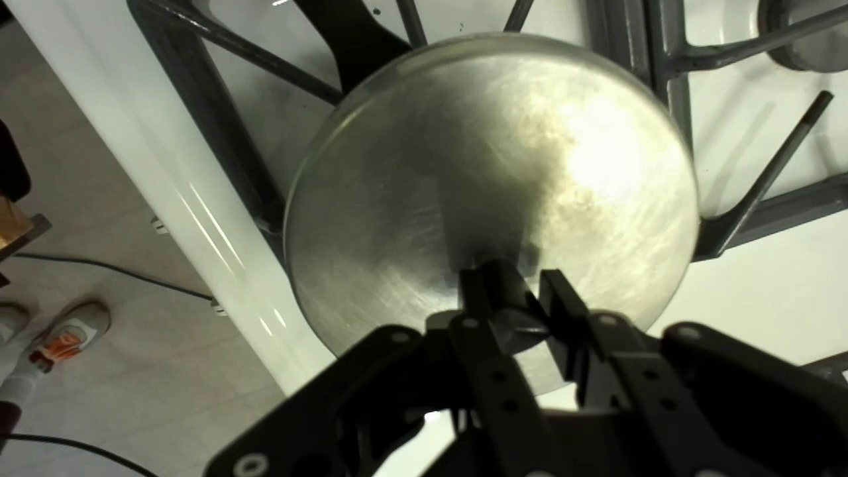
0.06 meters: is the shoe at (81, 325) wider than that?
yes
From the camera, how far is the shoe at (81, 325)? In metres, please. Leave out the unit.
1.31
